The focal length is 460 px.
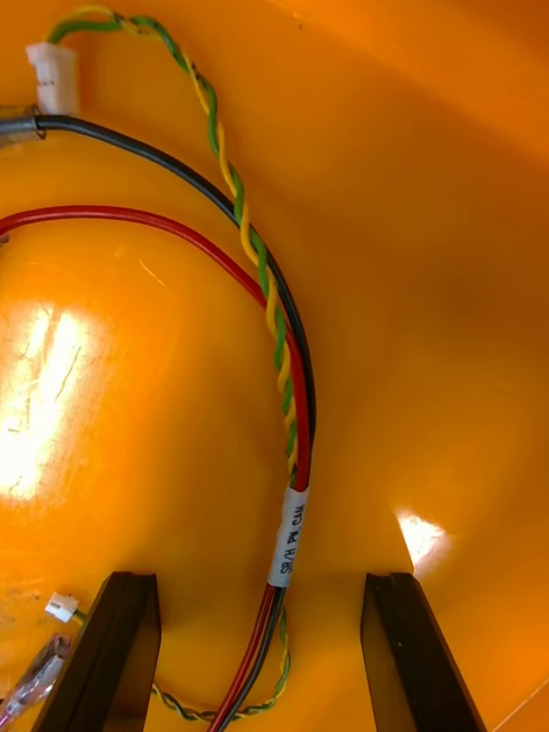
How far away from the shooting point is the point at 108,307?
0.077 m

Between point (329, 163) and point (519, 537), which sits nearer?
point (329, 163)

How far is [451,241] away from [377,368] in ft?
0.079

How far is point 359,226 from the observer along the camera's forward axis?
0.239ft

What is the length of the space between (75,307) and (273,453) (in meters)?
0.044

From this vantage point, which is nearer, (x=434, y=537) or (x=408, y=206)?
(x=408, y=206)

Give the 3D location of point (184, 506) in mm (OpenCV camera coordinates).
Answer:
(-18, 28, 92)

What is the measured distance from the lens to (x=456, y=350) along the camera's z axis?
3.17 inches

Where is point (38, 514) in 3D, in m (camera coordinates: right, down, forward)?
(-0.048, 0.030, 0.092)

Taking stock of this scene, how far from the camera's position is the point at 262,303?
0.076m

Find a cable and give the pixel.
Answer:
[292, 433]

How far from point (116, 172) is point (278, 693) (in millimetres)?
118

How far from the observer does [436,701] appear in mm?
71

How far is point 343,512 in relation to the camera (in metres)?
0.092

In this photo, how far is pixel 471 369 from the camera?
8.2cm

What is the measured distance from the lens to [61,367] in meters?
0.081
